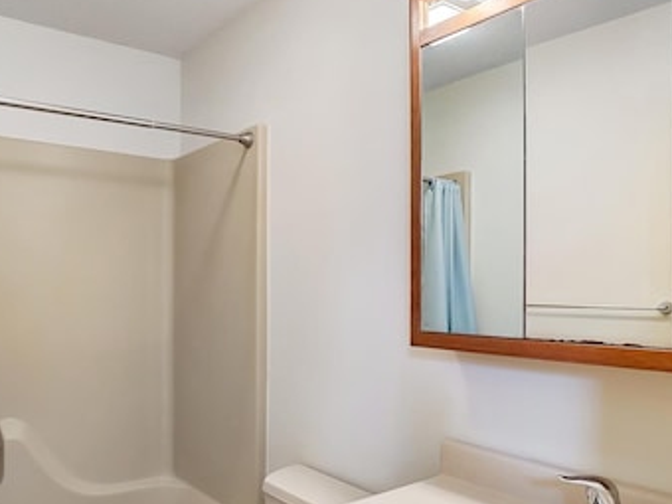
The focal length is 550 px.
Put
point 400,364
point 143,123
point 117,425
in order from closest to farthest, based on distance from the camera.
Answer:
point 400,364
point 143,123
point 117,425

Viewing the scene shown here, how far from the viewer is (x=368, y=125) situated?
1.74m

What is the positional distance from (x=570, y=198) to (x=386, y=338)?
632 millimetres

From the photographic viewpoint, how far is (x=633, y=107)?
3.96 feet

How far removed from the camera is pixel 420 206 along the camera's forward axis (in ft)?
5.03

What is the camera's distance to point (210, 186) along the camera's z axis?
2.45 m

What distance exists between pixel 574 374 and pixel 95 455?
212cm

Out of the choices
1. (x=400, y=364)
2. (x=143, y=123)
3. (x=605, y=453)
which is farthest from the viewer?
(x=143, y=123)

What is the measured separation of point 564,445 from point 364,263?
0.75 meters

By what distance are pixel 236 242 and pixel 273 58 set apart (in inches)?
28.6

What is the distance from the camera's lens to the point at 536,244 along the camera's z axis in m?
1.35

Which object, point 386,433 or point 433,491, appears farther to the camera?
point 386,433

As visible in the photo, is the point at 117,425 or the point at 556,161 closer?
the point at 556,161

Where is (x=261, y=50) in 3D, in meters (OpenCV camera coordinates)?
(-0.30, -0.79, 2.23)

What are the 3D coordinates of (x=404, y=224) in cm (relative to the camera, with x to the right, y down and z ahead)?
(19, -7, 161)

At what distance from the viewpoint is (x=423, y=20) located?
1.54 metres

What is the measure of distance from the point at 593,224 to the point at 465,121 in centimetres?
42

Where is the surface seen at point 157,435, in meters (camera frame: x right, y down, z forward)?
(-0.89, 0.91, 2.60)

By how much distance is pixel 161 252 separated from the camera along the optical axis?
107 inches

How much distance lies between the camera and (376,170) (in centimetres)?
171

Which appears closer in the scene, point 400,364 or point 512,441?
point 512,441

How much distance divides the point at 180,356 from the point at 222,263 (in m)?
0.60

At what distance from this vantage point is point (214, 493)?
228 centimetres
